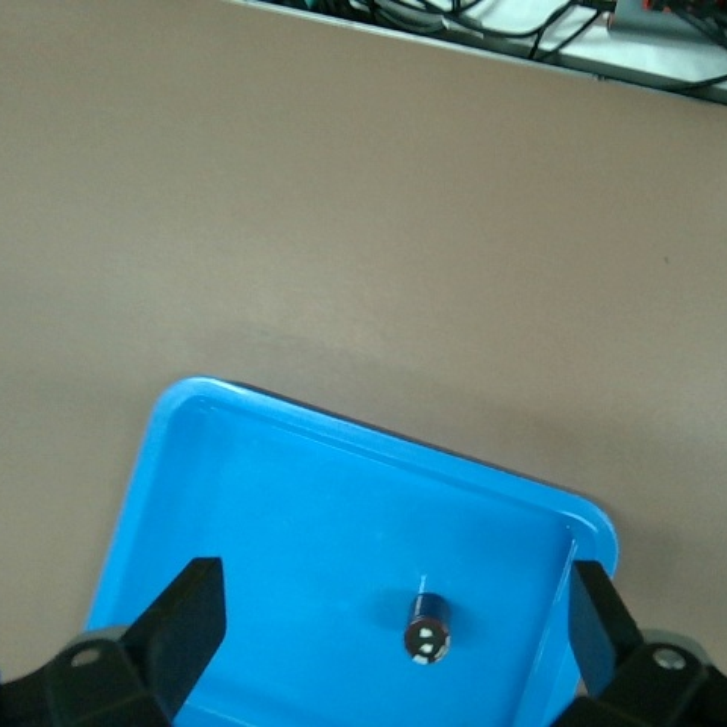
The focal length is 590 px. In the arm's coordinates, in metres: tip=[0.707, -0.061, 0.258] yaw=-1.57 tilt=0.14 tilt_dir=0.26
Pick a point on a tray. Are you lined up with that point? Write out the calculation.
Tray: at (321, 441)
Where the gripper would land: (433, 473)
Error right in the picture ≈ -0.081 m
Error up in the picture ≈ 0.024 m
Picture right, in the arm's axes = (cos(yaw), sin(yaw)) = (cos(-1.57), sin(-1.57)) = (0.001, -1.000)
Picture up, in the arm's axes = (-sin(yaw), cos(yaw)) = (1.000, 0.001)
Move = error right × picture right + error up × picture up = -0.081 × (0.001, -1.000) + 0.024 × (1.000, 0.001) = (0.024, 0.081) m
Goal = tip + move = (0.707, -0.061) + (0.024, 0.081) = (0.731, 0.020) m
Length of the move = √(0.024² + 0.081²) = 0.084 m
Lined up (within 0.02 m)? 0.084 ≥ 0.02, so no
